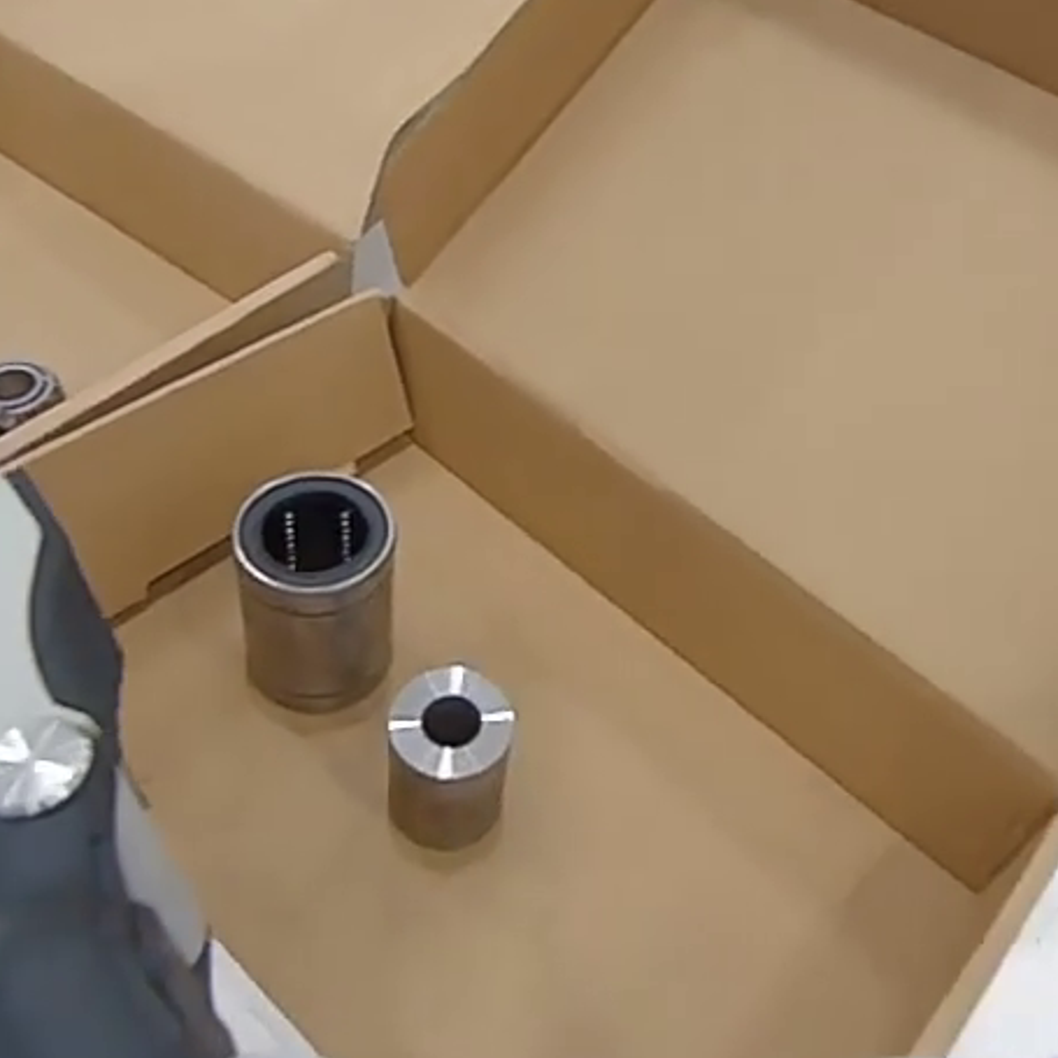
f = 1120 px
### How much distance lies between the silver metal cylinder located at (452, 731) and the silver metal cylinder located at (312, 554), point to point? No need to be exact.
8 centimeters

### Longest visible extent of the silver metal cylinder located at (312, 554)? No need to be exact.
8 centimeters

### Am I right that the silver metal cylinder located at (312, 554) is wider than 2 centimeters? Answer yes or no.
Yes

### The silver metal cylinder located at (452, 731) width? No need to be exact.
3 centimeters

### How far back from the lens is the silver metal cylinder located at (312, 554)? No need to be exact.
38 centimeters

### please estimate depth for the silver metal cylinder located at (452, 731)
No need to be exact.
34 centimeters

